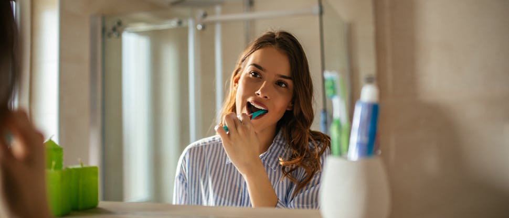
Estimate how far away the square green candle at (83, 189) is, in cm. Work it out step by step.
Endpoints: (80, 162), (85, 209)
True size ≈ 7.3 cm
Apparent size = √((85 − 80)² + (209 − 162)²) = 47 px
Focal length ≈ 380 px
Distance from the camera = focal length × true size ÷ apparent size = 380 × 7.3 ÷ 47 = 59.0 cm
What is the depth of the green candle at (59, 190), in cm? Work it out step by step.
Endpoints: (57, 169), (60, 216)
True size ≈ 6.7 cm
Apparent size = √((60 − 57)² + (216 − 169)²) = 47 px
Distance from the camera = focal length × true size ÷ apparent size = 380 × 6.7 ÷ 47 = 54.2 cm
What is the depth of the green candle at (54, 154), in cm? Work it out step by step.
Endpoints: (50, 138), (53, 169)
True size ≈ 4.7 cm
Apparent size = √((53 − 50)² + (169 − 138)²) = 31 px
Distance from the camera = focal length × true size ÷ apparent size = 380 × 4.7 ÷ 31 = 57.6 cm
